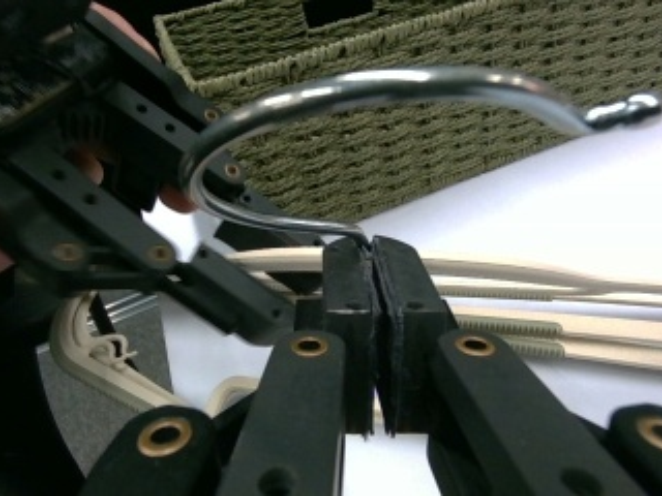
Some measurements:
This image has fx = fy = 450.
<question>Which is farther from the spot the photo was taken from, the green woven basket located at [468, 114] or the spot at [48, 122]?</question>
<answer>the green woven basket located at [468, 114]</answer>
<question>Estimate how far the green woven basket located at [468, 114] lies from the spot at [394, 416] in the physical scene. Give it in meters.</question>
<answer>0.270 meters</answer>
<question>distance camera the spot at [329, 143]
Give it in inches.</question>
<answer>11.0 inches</answer>
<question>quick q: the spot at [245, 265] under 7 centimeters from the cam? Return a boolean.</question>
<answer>false</answer>
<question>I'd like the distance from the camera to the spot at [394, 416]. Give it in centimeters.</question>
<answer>8.1 centimeters</answer>
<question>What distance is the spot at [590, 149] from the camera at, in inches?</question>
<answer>13.5 inches</answer>
